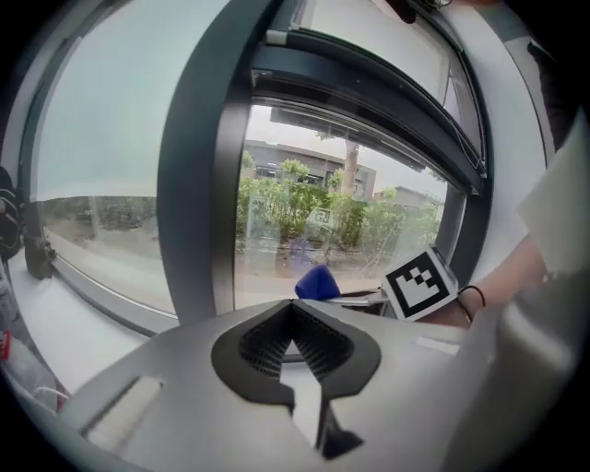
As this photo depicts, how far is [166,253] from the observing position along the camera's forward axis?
15.0 centimetres

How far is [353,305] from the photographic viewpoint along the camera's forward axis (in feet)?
0.548

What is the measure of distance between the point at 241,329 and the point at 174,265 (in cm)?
16.8

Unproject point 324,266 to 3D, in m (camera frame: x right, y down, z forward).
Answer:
(0.054, 0.056, 0.232)

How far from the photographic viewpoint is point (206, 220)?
6.11 inches

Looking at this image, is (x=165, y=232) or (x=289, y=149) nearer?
(x=165, y=232)

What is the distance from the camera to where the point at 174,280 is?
16.4cm

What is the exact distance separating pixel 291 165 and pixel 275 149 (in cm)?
5.3

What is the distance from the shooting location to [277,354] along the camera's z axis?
0.283ft

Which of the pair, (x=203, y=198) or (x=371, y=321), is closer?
(x=371, y=321)

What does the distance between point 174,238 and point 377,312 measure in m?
0.270

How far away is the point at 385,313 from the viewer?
0.129 metres

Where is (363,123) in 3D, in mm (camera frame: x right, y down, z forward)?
(153, -240, 233)

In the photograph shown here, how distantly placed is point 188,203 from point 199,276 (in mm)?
105

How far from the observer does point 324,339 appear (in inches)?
2.74

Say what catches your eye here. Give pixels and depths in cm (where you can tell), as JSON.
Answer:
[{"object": "dark window post", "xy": [198, 184]}, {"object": "cloth", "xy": [318, 282], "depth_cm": 22.2}, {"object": "glass", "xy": [331, 220]}]

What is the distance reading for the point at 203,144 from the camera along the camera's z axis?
0.400 ft
